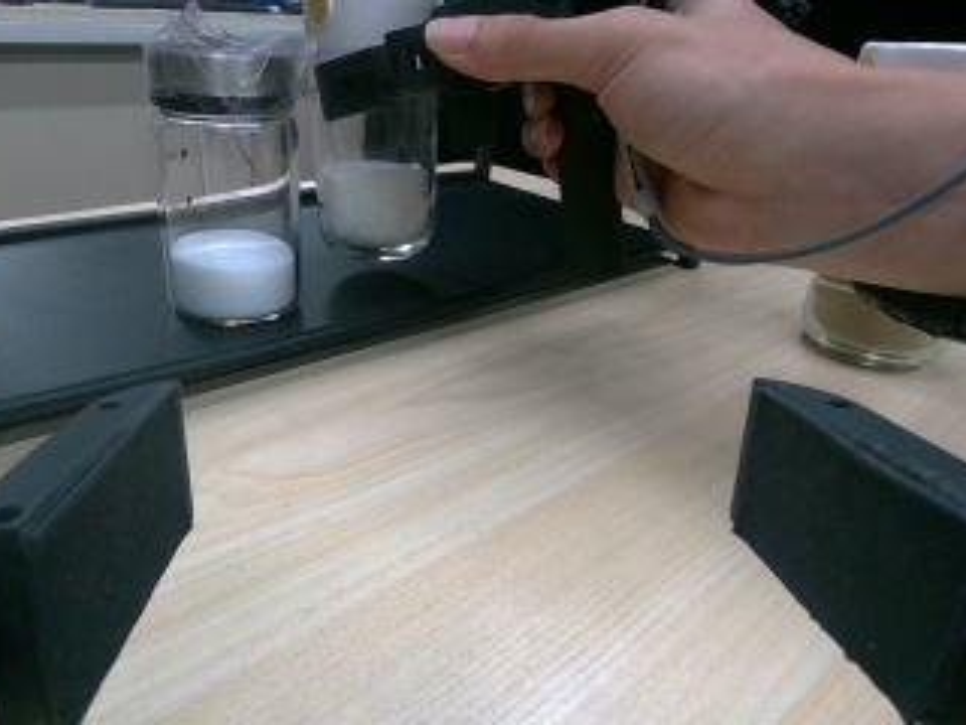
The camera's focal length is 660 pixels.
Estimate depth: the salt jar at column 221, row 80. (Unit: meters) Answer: The camera is 0.234 m from the salt jar at column 221, row 80.
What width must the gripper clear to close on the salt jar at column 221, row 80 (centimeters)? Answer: I'd say 5.1 cm.
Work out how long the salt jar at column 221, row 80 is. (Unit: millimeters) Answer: 110 mm, roughly.
